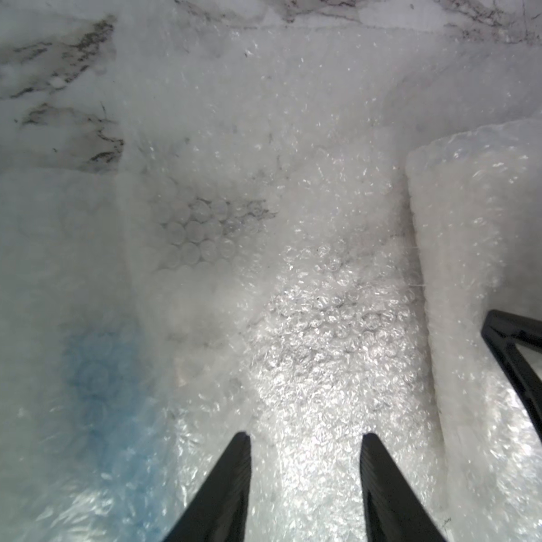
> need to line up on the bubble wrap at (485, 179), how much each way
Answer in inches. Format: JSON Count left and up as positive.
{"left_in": -3.5, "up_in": 2.4}
